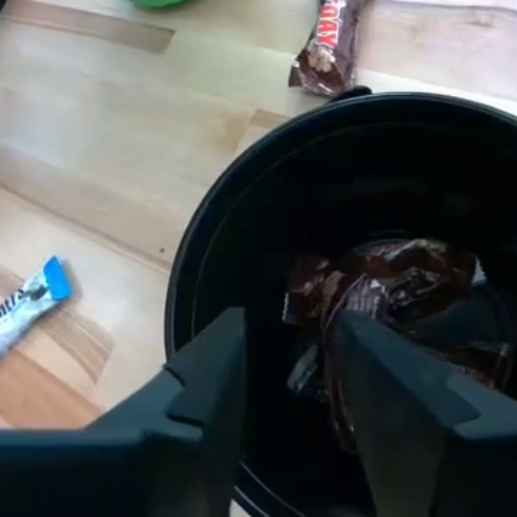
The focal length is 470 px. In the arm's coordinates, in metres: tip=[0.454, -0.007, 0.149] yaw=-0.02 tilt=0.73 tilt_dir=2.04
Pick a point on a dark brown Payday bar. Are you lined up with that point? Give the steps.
Dark brown Payday bar: pixel (323, 66)
Spot straight below the gripper: (391, 362)
Offset right in the image ≈ -0.026 m
Offset up in the image ≈ 0.176 m
Image right, in the arm's axes = (cos(yaw), sin(yaw)) = (cos(-0.02), sin(-0.02)) = (1.000, -0.020)
Image up, in the arm's axes = (-sin(yaw), cos(yaw)) = (0.020, 1.000)
Move = offset right × image right + offset up × image up = -0.026 × (1.000, -0.020) + 0.176 × (0.020, 1.000) = (-0.022, 0.177) m
New position = tip + move = (0.454, -0.007) + (-0.022, 0.177) = (0.432, 0.170) m
Distance to move = √((-0.022)² + 0.177²) = 0.178 m
Lined up (within 0.02 m)? 0.178 ≥ 0.02, so no
